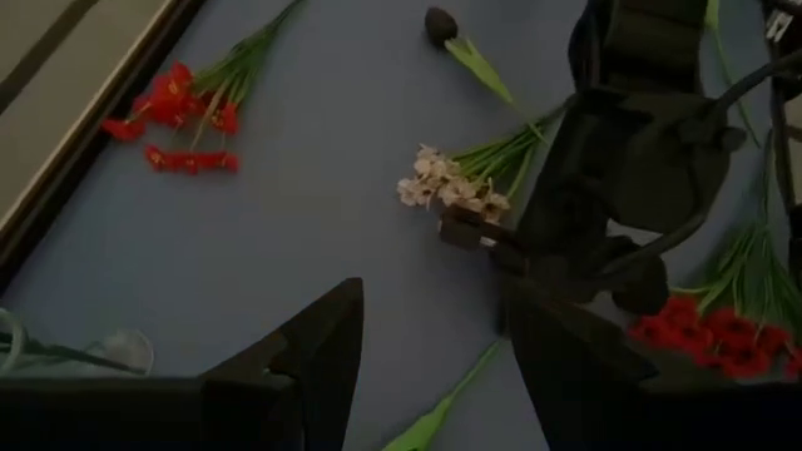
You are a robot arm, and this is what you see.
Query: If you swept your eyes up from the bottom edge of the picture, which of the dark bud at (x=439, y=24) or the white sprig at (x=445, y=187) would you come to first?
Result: the white sprig
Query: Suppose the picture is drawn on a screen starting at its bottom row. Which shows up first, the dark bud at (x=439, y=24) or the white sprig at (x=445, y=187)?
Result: the white sprig
